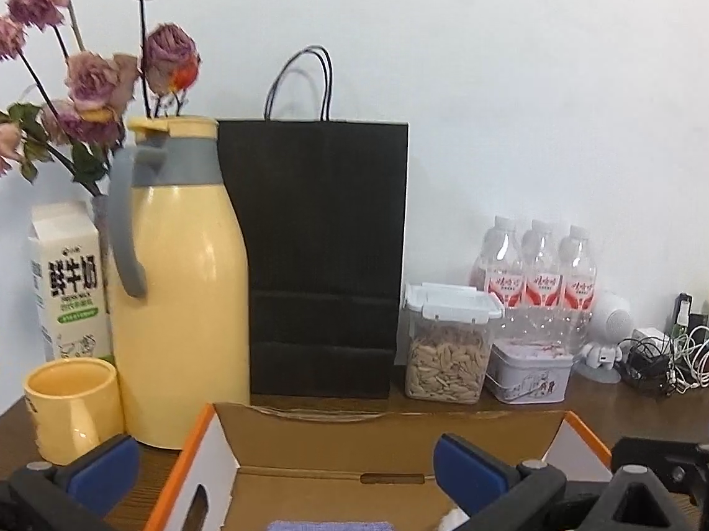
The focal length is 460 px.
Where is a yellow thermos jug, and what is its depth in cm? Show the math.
Position in the image: (179, 306)
Edges: (106, 285), (248, 280)
Span in pixels = √((248 − 106)² + (285 − 280)²) = 142 px
Physical span ≈ 13.3 cm
Depth = focal length × physical span / span in pixels = 460 × 13.3 / 142 = 43.1 cm
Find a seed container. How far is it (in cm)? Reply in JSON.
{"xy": [448, 343], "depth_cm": 51.7}
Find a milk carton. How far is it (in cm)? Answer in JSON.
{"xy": [67, 287], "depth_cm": 47.7}
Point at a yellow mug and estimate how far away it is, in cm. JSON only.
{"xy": [72, 417], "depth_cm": 35.6}
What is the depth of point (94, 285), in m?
0.50
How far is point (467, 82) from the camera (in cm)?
54.4
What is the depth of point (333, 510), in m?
0.35
